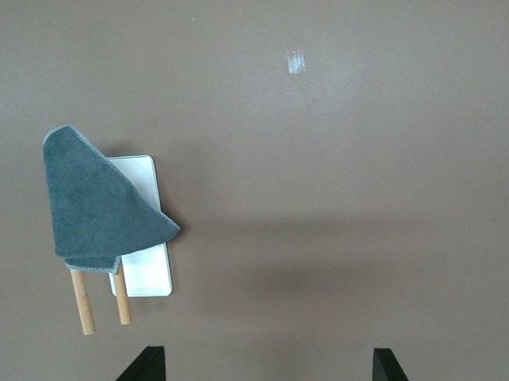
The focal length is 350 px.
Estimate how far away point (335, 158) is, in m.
0.539
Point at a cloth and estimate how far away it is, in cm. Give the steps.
Pixel: (103, 221)
Edge pixels: (55, 243), (122, 173)
Apparent size = √((122 - 55)² + (243 - 173)²) = 97 px
Physical size ≈ 12.1 cm
Depth = focal length × physical size / apparent size = 350 × 12.1 / 97 = 43.7 cm
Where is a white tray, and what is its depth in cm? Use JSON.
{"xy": [146, 268], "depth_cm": 59.9}
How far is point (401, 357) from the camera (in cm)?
60.8
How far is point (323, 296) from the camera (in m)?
0.592
